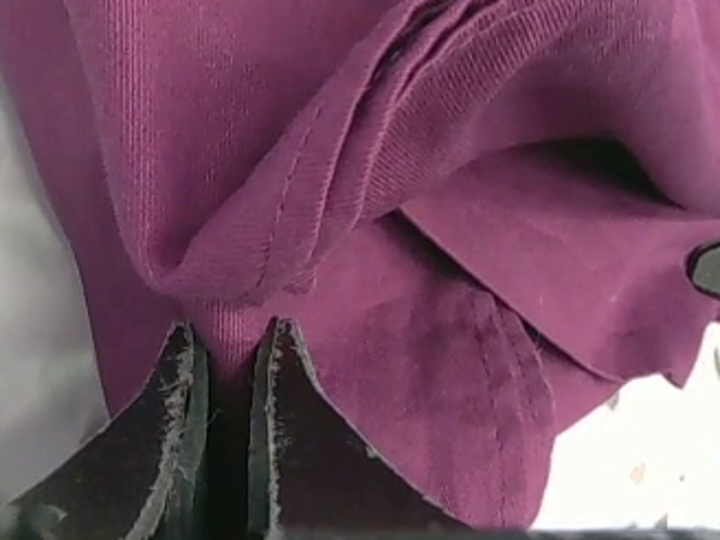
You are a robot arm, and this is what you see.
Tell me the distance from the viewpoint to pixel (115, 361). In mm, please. Roughly 168 millimetres
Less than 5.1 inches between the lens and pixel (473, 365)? No
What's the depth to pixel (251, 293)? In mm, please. Roughly 128 millimetres
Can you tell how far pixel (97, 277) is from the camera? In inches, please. Roughly 7 inches
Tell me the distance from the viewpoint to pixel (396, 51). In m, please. Roughly 0.14 metres
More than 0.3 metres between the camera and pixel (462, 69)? No
